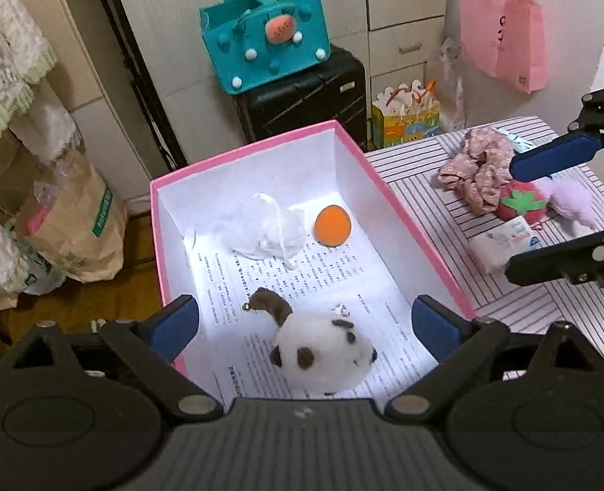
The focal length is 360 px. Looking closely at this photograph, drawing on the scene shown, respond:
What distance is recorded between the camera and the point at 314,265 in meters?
0.397

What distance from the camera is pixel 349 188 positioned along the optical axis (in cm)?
40.0

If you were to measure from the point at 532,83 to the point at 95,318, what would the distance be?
1610mm

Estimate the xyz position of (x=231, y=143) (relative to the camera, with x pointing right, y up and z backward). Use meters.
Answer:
(-0.238, 0.343, -1.184)

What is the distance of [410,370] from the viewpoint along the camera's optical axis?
0.315 meters

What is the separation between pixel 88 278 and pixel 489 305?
108.9cm

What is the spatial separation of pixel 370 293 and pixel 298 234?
0.097 m

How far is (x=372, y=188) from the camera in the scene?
33.5 cm

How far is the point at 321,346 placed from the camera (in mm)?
271

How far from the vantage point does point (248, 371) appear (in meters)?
0.335

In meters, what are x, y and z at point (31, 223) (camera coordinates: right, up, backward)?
(-0.789, 0.045, -0.847)

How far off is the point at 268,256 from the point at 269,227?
4.9 cm

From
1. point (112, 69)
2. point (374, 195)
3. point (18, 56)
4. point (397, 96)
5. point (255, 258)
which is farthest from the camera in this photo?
point (397, 96)

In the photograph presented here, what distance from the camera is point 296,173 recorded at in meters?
0.402

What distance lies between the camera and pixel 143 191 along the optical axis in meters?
1.307

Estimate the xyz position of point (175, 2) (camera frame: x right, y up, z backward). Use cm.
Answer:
(-33.1, 62.4, -74.7)

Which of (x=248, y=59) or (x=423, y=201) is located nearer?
(x=423, y=201)

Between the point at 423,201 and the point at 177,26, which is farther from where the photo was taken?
the point at 177,26

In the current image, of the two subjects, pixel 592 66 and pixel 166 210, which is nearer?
pixel 166 210

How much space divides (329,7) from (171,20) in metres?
0.474

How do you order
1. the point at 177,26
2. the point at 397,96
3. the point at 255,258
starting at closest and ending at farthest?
the point at 255,258
the point at 177,26
the point at 397,96

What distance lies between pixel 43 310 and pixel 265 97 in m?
1.191

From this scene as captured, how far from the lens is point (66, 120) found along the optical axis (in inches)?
36.29
